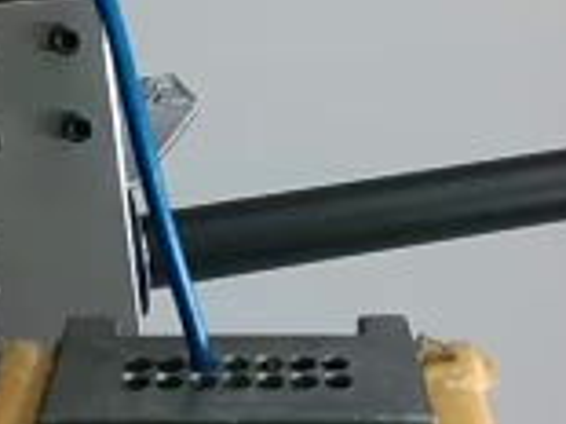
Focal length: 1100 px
<question>Camera distance of the point at x=272, y=316? (in mm)</question>
<answer>446</answer>
<question>Give me the range from the camera to the point at x=334, y=45. (in mm)</question>
<answer>426</answer>
<question>Length of the straight line joining the point at x=520, y=411 and the point at x=272, y=316? (in mm)</question>
<answer>130</answer>
<question>How far back from the lens is the point at x=520, y=411? (in mm)</question>
<answer>496</answer>
<question>Please estimate how far the point at x=334, y=45 lies from the point at x=538, y=403. (in mm)</question>
<answer>190</answer>
